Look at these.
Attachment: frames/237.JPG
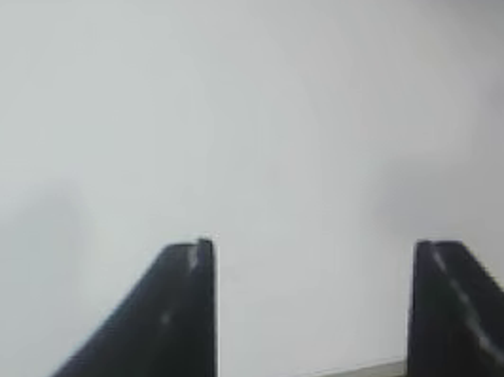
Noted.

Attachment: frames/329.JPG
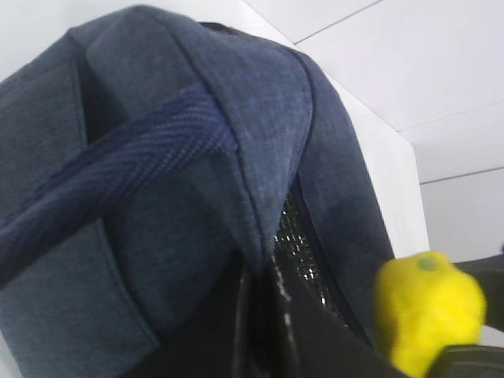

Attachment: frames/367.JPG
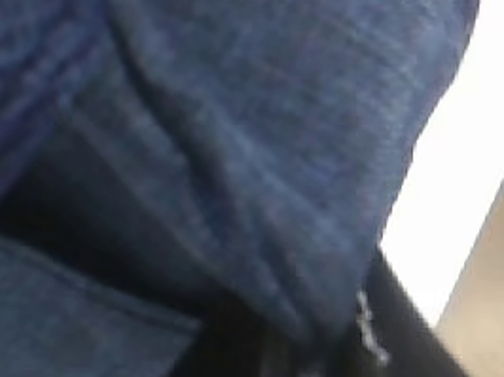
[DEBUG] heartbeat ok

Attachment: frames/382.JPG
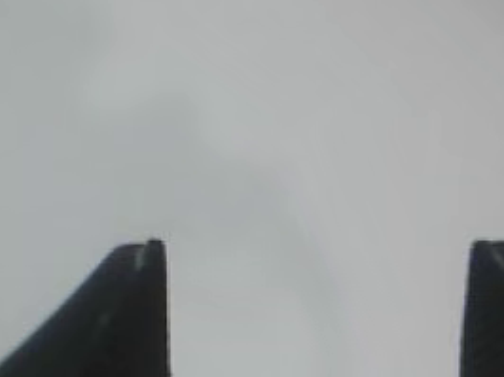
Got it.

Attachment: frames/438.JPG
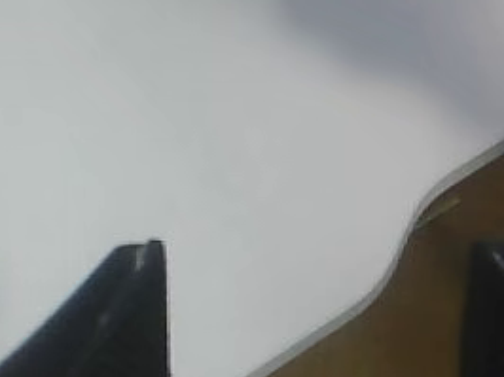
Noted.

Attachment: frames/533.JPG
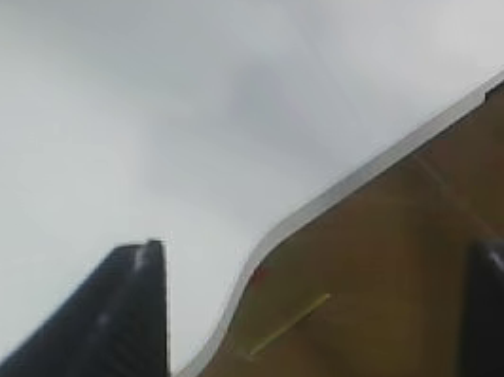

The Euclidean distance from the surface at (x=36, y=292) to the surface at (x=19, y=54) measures 9.7 centimeters.
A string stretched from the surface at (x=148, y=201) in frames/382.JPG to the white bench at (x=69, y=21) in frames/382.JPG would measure 9.4 centimeters.
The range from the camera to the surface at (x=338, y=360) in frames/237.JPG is 29.0 centimeters.
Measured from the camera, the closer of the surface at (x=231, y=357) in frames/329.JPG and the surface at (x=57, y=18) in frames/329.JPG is the surface at (x=231, y=357) in frames/329.JPG.
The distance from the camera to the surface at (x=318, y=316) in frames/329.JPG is 8.1 centimeters.
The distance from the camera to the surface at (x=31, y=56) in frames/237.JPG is 34.8 centimeters.
